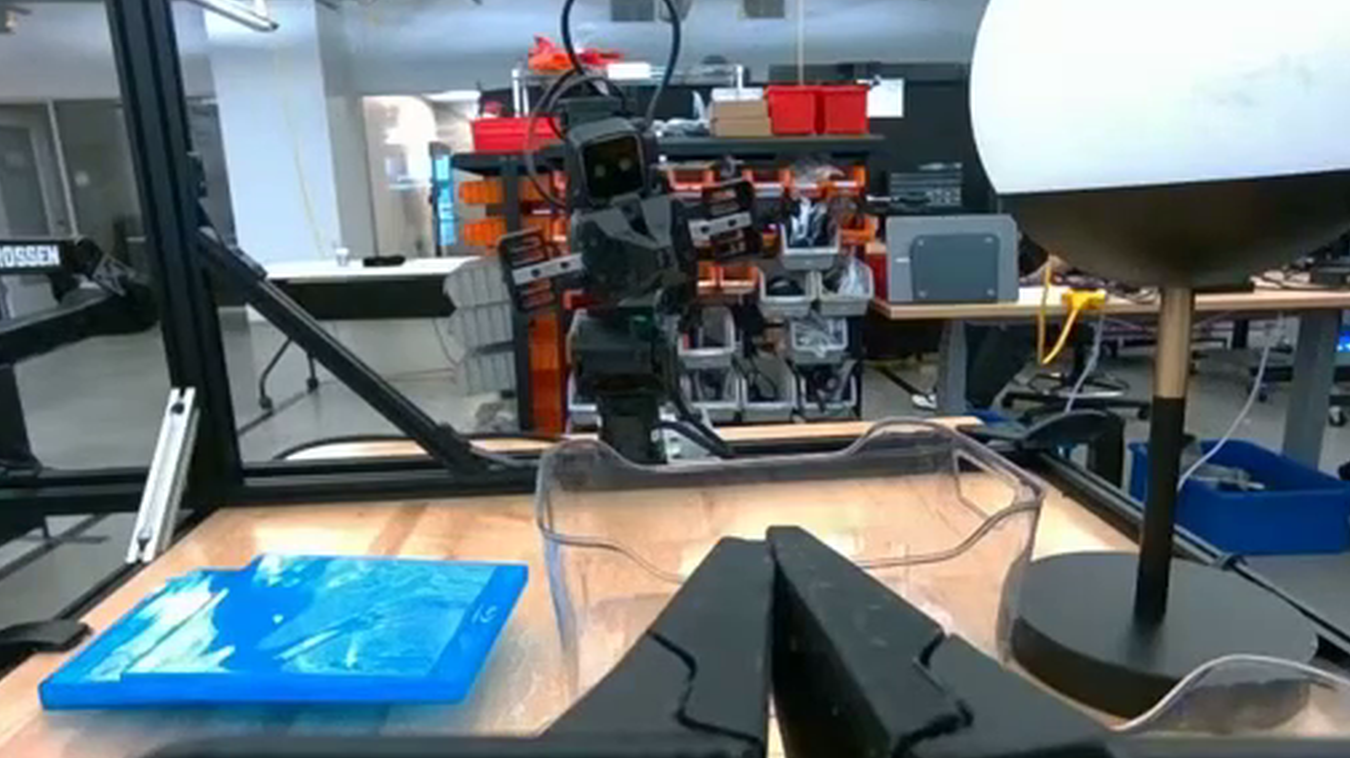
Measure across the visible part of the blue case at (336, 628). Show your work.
True size ≈ 22.8 cm
Endpoints: (101, 633), (504, 625)
Apparent size = sqrt((504 - 101)^2 + (633 - 625)^2) = 403 px
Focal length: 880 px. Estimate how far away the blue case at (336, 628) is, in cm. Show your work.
Depth = focal length * true size / apparent size = 880 * 22.8 / 403 = 49.8 cm
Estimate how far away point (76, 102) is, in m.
4.36
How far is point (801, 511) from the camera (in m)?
0.71
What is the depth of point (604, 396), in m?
0.75
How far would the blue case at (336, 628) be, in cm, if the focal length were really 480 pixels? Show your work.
Depth = focal length * true size / apparent size = 480 * 22.8 / 403 = 27.2 cm
